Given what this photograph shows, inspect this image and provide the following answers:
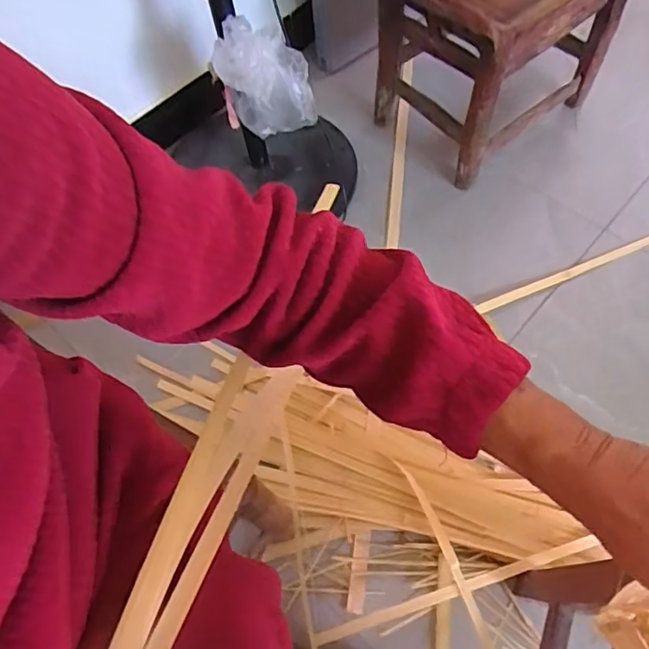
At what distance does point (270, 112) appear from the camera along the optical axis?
0.903 meters

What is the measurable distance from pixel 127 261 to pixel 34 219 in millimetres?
42

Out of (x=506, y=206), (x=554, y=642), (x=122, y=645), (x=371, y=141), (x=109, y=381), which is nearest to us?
(x=122, y=645)

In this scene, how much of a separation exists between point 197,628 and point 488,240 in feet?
2.841

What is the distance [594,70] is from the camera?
108.0 centimetres

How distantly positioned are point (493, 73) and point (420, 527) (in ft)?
2.235

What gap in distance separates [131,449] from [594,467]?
0.282m

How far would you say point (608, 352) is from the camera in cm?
88.8

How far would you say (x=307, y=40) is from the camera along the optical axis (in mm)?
1265

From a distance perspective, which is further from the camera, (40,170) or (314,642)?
(314,642)

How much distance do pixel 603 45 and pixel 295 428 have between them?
909 mm

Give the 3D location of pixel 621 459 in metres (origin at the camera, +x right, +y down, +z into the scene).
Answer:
(0.134, 0.061, 0.240)

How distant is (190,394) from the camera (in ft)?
2.978

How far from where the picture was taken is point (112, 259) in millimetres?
236

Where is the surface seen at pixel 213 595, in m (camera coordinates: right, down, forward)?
(-0.066, 0.163, 0.325)

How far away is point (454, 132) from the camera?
106.3cm

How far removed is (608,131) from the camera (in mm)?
1055

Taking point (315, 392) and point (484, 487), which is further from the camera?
point (315, 392)

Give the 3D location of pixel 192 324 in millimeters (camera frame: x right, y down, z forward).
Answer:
(-72, 0, 299)

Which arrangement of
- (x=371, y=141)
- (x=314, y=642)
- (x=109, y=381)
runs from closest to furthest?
(x=109, y=381) < (x=314, y=642) < (x=371, y=141)

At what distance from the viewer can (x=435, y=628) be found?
2.295 ft

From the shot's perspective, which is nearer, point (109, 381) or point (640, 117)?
point (109, 381)

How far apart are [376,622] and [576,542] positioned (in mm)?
280
